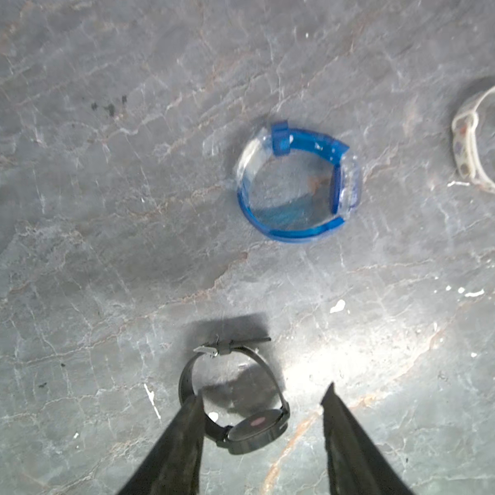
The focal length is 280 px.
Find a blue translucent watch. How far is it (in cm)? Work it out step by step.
Position in the image: (276, 140)
Edge pixels: (236, 166), (357, 206)
Span in the image = sqrt((357 - 236)^2 + (206 - 166)^2) = 127 px
True span: about 7.7 cm
Distance from the camera = focal length * true span / span in the image = 280 * 7.7 / 127 = 17.0 cm
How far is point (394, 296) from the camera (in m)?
0.196
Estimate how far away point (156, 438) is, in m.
0.198
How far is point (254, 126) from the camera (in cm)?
19.0
